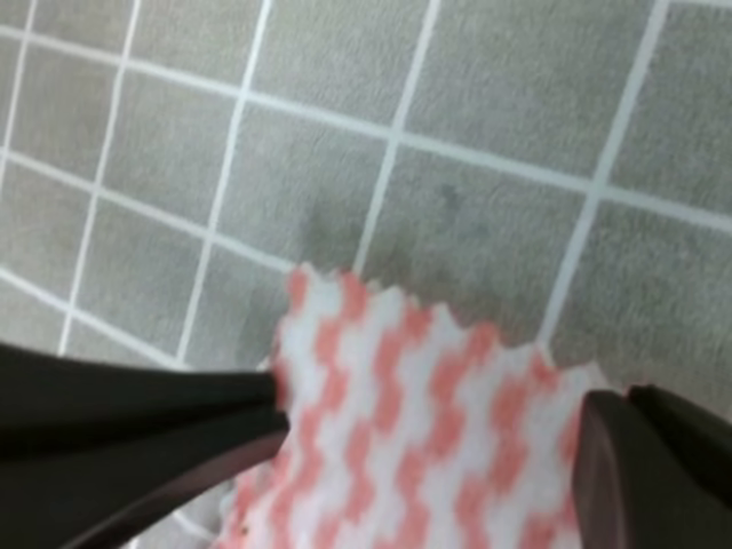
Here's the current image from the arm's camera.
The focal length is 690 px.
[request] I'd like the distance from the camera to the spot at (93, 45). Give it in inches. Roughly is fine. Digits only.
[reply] 8
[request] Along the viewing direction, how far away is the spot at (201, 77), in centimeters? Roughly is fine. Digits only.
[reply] 19
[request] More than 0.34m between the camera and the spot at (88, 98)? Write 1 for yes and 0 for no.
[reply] 0
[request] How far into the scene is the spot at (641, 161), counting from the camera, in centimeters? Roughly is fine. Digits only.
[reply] 14
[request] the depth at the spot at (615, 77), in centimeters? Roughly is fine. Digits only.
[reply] 14
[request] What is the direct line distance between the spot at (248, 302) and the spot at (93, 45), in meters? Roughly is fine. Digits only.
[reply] 0.10
